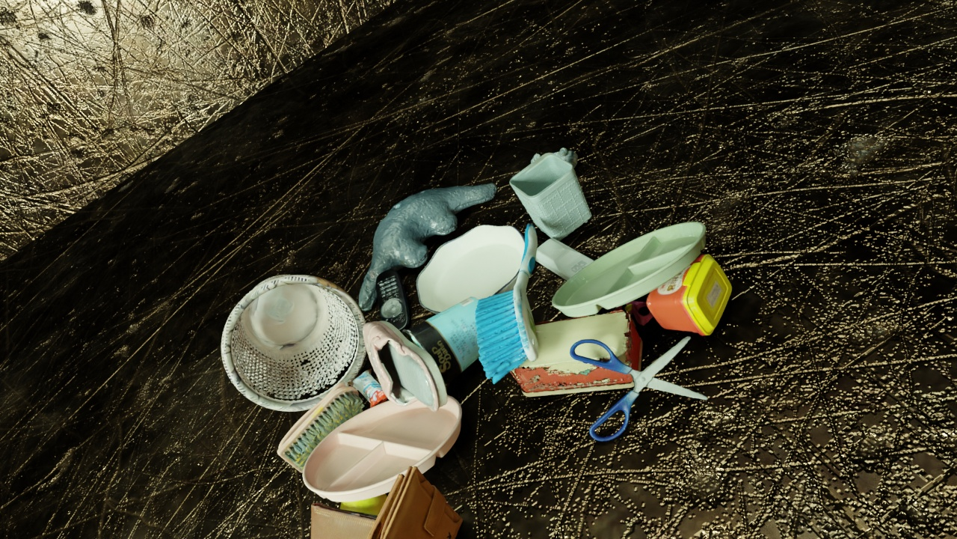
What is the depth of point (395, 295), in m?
1.206
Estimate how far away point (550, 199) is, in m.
1.112
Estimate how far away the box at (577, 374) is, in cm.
91.6
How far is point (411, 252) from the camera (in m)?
1.275
